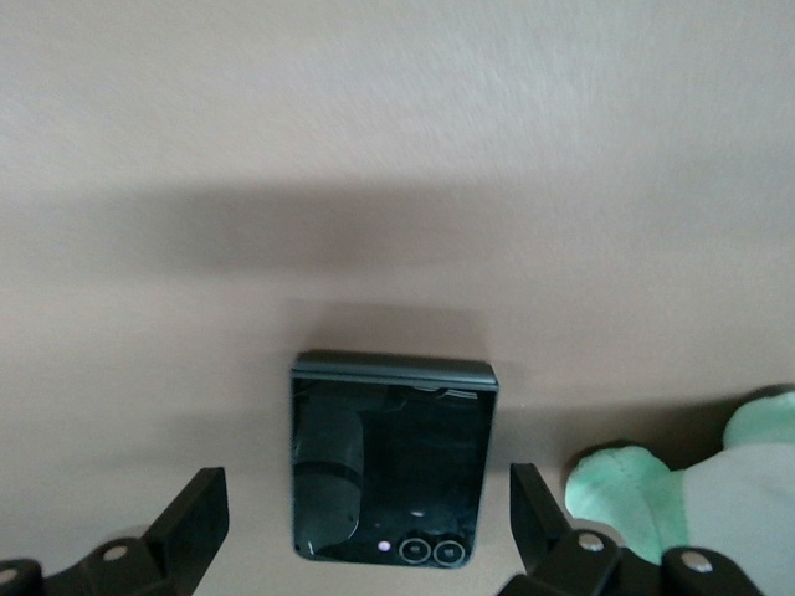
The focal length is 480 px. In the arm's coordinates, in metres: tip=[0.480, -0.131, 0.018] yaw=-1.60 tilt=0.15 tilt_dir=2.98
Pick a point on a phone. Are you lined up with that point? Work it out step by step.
Phone: pixel (391, 458)
Going straight down, the gripper lands at: (369, 464)
Error right in the picture ≈ 0.008 m
Error up in the picture ≈ 0.002 m
Picture right, in the arm's axes = (cos(yaw), sin(yaw)) = (cos(-1.60), sin(-1.60)) = (-0.029, -1.000)
Picture up, in the arm's axes = (-sin(yaw), cos(yaw)) = (1.000, -0.029)
Move = error right × picture right + error up × picture up = 0.008 × (-0.029, -1.000) + 0.002 × (1.000, -0.029) = (0.002, -0.008) m
Target = tip + move = (0.480, -0.131) + (0.002, -0.008) = (0.482, -0.139) m
Length of the move = √(0.002² + (-0.008)²) = 0.008 m
Lined up (within 0.02 m)? 0.008 < 0.02, so yes
